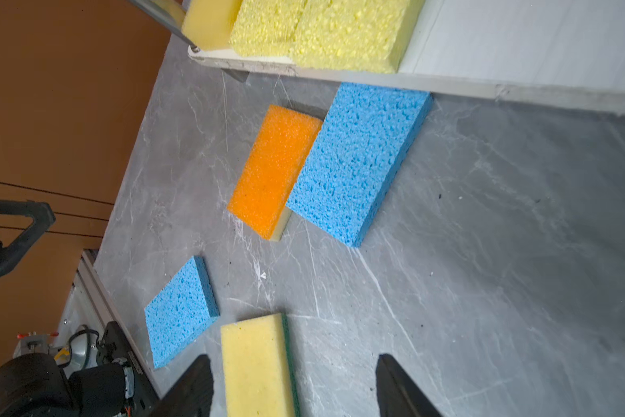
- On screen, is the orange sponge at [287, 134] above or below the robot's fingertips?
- The orange sponge at [287, 134] appears above the robot's fingertips in the image.
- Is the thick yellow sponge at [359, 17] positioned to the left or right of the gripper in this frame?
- Right!
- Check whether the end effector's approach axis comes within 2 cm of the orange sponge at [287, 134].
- No
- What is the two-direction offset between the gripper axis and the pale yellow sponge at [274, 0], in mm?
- It's 11 mm to the left and 131 mm up.
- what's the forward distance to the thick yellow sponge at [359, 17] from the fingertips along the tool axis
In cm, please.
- Estimated 12.8 cm.
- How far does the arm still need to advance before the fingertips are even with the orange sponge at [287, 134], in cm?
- Estimated 20.1 cm.
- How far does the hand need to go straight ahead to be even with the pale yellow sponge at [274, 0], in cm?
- Looks like 19.1 cm.
